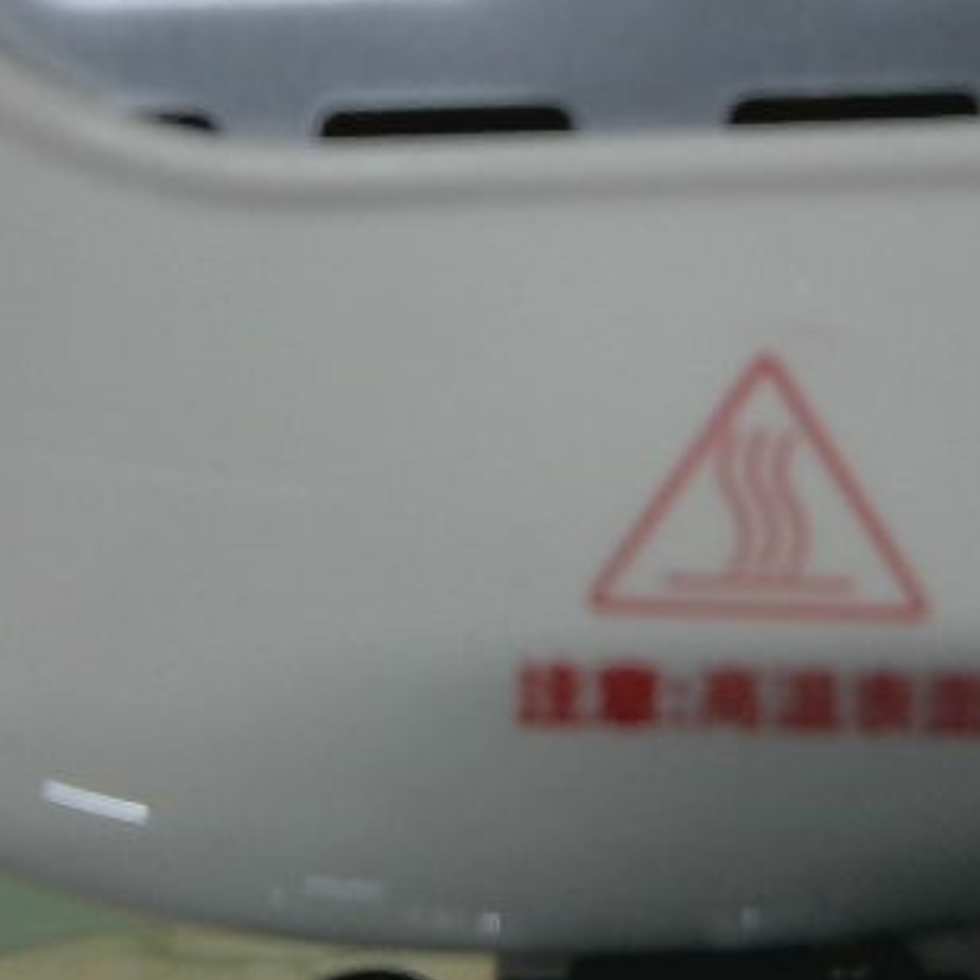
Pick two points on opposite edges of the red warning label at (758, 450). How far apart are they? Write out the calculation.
True span ≈ 1.4 cm
Endpoints: (758, 357), (758, 615)
Apparent span = 615 - 357 = 258 px
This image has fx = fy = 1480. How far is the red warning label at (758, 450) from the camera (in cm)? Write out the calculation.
Depth = focal length * true span / apparent span = 1480 * 1.4 / 258 = 8.0 cm
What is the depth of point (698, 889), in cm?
8.3
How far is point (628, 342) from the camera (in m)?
0.076
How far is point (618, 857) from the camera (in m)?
0.082
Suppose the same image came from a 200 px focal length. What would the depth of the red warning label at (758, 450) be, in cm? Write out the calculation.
Depth = focal length * true span / apparent span = 200 * 1.4 / 258 = 1.1 cm
